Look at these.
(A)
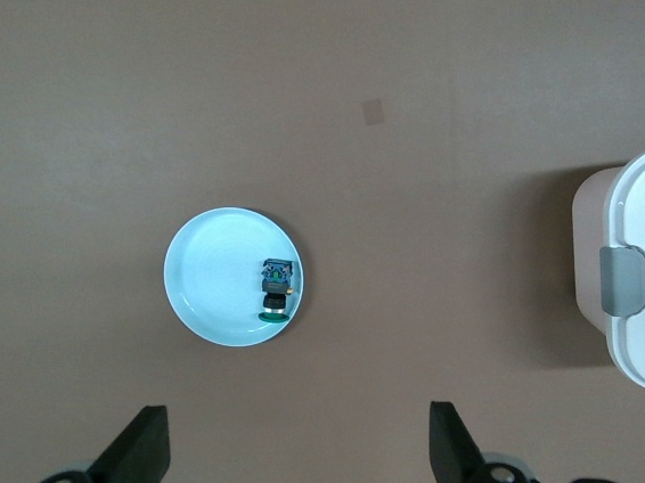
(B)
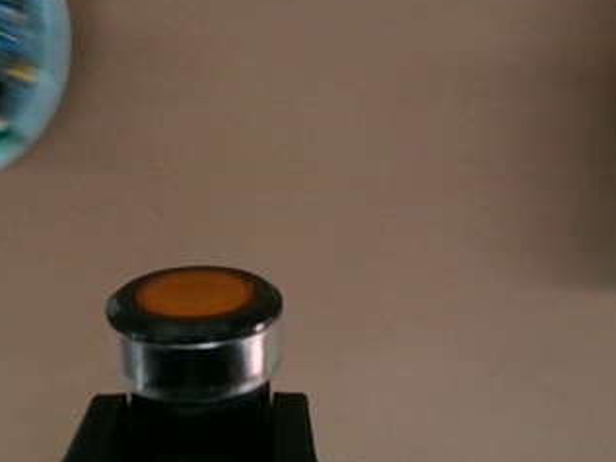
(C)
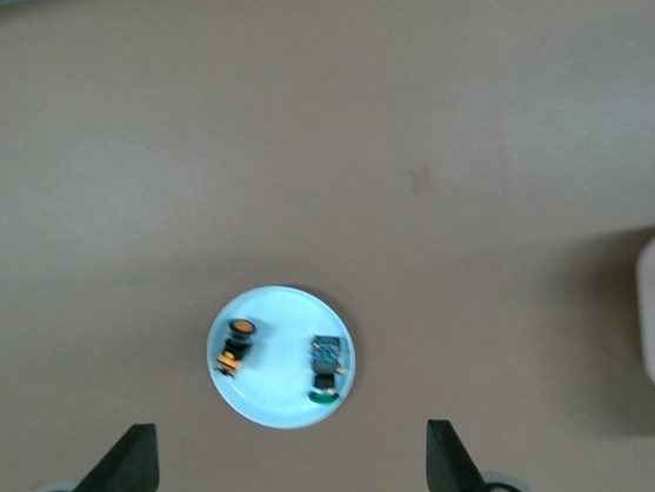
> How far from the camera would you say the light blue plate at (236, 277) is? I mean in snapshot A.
Roughly 59.0 cm from the viewpoint.
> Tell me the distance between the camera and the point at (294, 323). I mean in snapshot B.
I'd estimate 47.6 cm.
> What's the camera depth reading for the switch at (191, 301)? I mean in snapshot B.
About 15.8 cm from the camera.
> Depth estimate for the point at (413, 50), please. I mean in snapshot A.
Maybe 53.0 cm.
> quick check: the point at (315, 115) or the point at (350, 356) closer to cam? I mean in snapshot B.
I'd say the point at (315, 115).
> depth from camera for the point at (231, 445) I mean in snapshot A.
Looks like 63.0 cm.
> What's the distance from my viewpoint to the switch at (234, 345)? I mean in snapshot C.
Around 54.8 cm.
